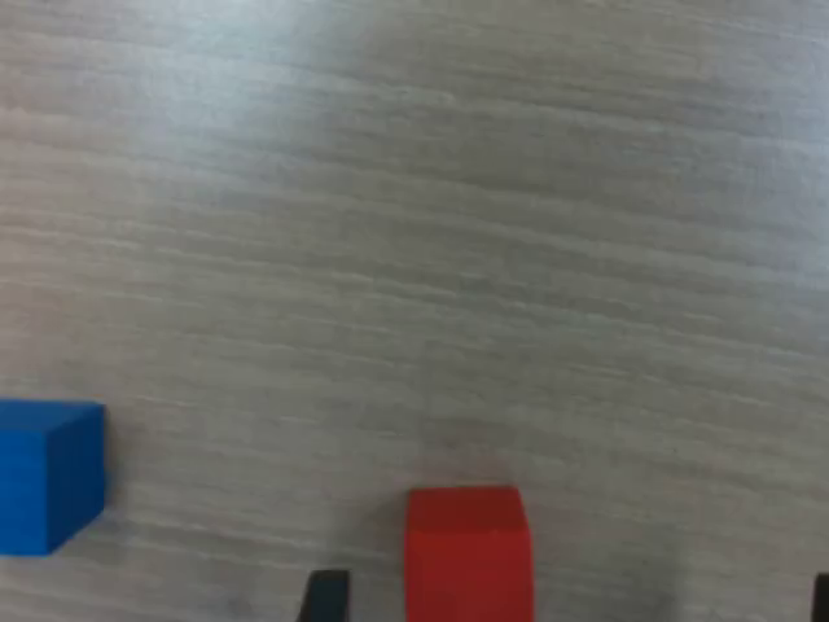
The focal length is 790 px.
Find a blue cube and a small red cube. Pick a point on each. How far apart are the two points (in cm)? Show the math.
Blue cube: at (53, 456), depth ≈ 15.8 cm
Small red cube: at (468, 534), depth ≈ 15.3 cm
Offset in the image plane ≈ 8.3 cm
Depth offset = 15.8 − 15.3 = 0.5 cm
Straight-line distance = √(offset in the image plane² + depth offset²) = √(8.3² + 0.5²) = 8.3 cm
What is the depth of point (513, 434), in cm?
17.7
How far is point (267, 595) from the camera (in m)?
0.183
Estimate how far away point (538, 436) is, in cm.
17.7
